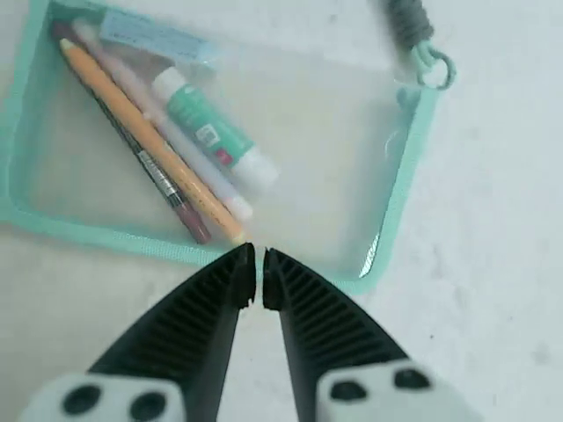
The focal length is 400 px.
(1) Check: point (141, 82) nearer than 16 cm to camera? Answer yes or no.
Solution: no
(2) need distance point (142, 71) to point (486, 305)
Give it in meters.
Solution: 0.281 m
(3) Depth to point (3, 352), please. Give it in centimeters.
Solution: 24.9 cm
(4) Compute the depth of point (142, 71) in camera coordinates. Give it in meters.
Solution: 0.249 m
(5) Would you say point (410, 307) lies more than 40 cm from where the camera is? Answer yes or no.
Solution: no
